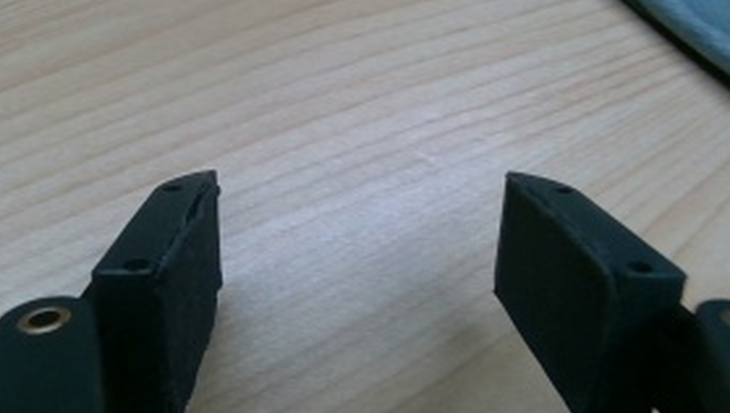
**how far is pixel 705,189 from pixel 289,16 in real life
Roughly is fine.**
113 mm.

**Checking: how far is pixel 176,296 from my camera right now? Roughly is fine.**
71 mm.

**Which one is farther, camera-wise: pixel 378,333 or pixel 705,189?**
Pixel 705,189.

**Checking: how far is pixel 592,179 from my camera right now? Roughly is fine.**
140 mm.

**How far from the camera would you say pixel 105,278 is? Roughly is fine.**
65 mm.

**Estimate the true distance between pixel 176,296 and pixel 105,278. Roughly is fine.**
10 mm.

